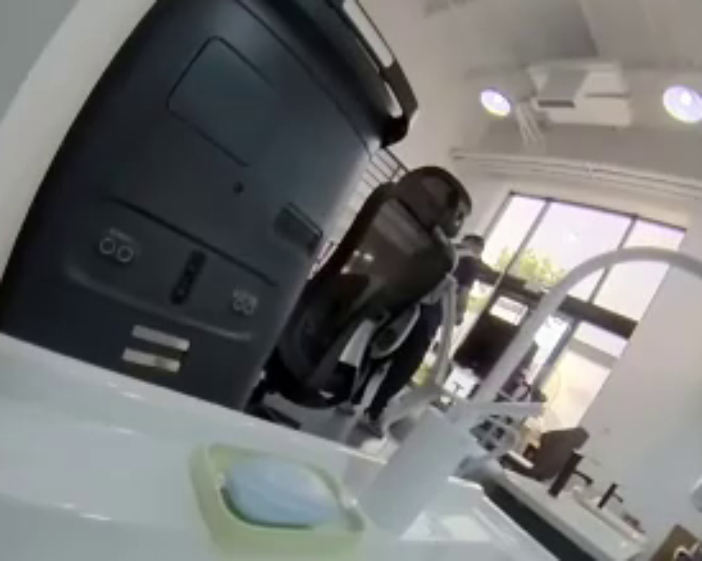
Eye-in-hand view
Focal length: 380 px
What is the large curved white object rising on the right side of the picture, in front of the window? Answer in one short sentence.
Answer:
It looks like a tall white faucet with a curved spout.
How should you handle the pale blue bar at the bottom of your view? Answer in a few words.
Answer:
Grip gently; it may be slippery.
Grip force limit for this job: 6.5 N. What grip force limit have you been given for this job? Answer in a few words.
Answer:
6.5 N
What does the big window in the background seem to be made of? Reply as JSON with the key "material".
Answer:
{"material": "glass"}
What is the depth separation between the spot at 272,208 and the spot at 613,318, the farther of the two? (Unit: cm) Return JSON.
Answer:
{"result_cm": 444}
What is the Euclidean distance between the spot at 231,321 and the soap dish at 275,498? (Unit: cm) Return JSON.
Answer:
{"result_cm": 48}
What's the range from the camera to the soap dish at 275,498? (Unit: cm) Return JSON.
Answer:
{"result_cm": 22}
